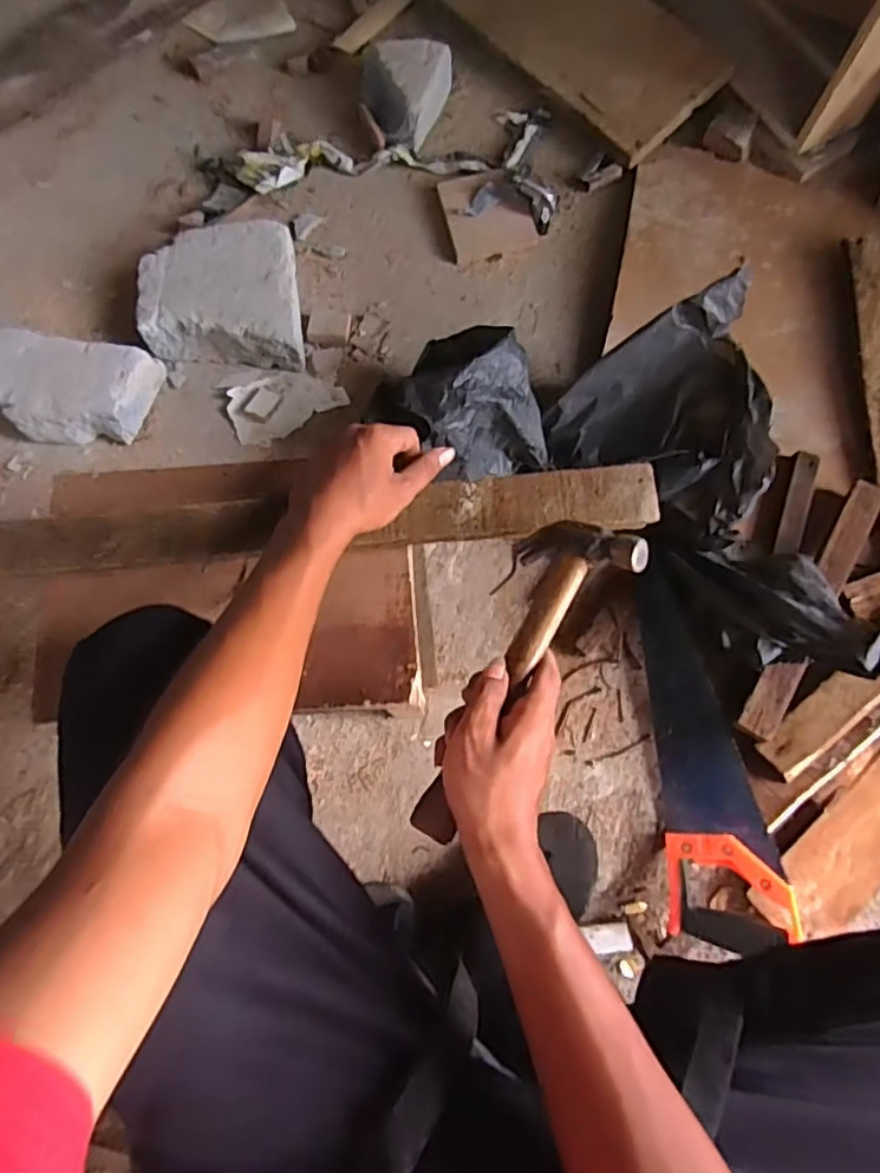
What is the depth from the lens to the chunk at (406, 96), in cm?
93.0
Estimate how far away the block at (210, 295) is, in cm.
85.3
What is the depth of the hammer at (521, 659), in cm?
47.1
